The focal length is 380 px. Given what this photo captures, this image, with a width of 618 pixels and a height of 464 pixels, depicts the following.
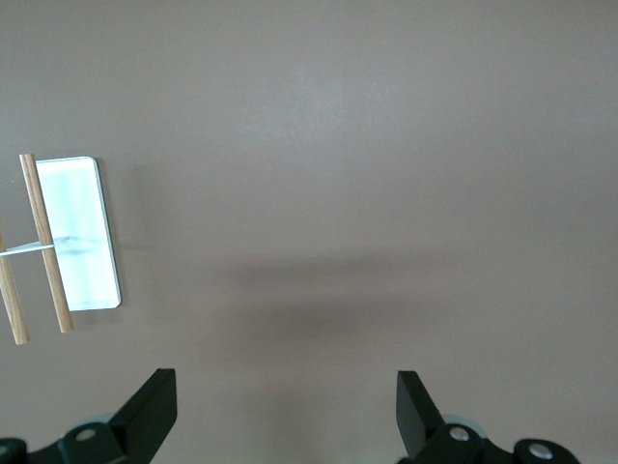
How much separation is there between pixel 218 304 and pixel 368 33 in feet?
1.523

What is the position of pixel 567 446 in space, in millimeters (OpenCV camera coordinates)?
(428, 352, 623)

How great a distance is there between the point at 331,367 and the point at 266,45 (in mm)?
505

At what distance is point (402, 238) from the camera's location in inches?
22.58

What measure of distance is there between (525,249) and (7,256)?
0.726 m

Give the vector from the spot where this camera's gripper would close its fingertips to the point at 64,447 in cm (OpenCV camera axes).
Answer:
(-5.5, -0.7, -6.6)

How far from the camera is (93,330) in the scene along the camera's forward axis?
62.1 cm

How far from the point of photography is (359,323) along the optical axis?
600 mm

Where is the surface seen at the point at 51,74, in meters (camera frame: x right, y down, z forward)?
(-0.387, -0.240, 0.552)

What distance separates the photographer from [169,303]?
607mm

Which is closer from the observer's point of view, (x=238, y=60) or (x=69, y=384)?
(x=238, y=60)

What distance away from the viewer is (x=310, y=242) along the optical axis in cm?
58.0

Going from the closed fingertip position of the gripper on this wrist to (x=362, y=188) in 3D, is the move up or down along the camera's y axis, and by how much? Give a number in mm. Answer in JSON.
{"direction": "up", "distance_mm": 135}

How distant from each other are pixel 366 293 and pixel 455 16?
418mm

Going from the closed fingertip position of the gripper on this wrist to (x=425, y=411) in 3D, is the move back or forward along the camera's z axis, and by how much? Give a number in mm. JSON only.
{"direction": "back", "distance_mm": 46}

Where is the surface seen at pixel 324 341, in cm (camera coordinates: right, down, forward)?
(2.1, 17.1, 60.8)

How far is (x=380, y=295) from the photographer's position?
0.591m

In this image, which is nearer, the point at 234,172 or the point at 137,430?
the point at 137,430

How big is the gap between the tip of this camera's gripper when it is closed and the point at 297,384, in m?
0.495

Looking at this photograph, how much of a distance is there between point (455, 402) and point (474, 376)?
5.5cm

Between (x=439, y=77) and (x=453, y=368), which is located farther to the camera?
(x=453, y=368)

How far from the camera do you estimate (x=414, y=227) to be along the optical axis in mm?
570

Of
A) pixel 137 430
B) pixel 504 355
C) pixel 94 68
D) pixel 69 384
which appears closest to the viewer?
pixel 137 430

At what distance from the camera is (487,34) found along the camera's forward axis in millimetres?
519

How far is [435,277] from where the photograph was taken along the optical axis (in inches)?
22.94

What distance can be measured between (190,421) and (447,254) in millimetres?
516

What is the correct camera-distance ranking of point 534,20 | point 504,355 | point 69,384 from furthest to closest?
1. point 69,384
2. point 504,355
3. point 534,20
